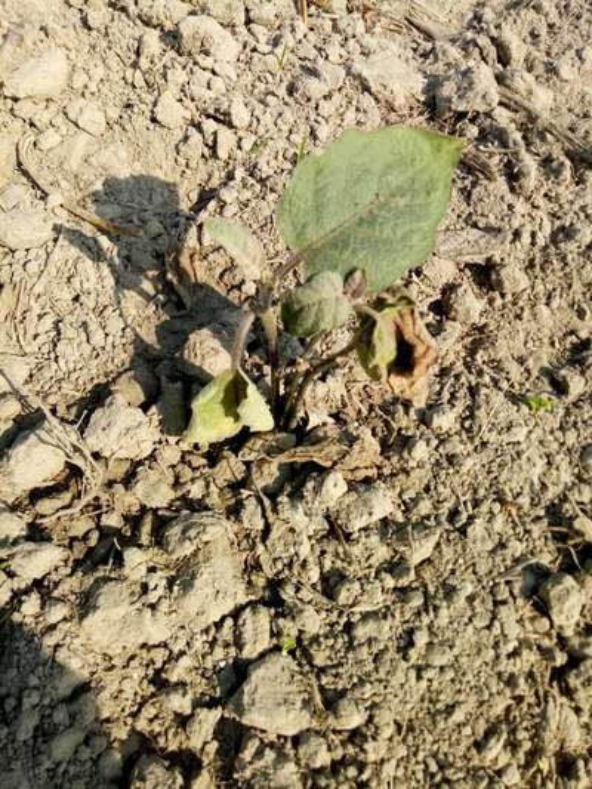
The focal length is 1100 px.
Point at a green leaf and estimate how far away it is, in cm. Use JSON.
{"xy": [370, 202], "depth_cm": 41.5}
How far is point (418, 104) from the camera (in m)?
0.572
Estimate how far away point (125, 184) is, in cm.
52.5
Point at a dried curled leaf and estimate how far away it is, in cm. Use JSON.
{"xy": [398, 347], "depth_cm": 40.6}
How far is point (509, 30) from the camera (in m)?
0.607
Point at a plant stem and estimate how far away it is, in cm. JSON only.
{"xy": [273, 354], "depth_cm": 45.0}
